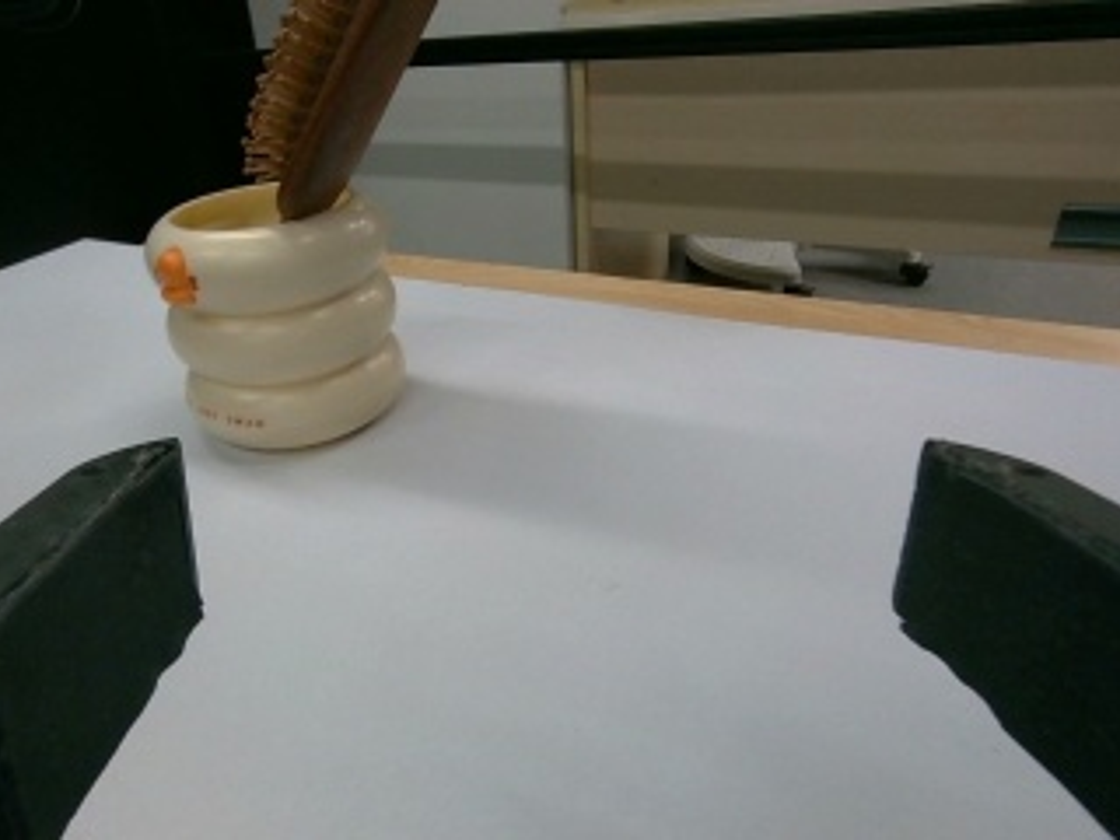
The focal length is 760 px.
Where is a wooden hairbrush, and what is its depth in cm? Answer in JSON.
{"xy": [348, 40], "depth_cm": 25.3}
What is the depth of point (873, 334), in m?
0.43
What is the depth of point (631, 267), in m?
1.81
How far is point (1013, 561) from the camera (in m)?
0.08
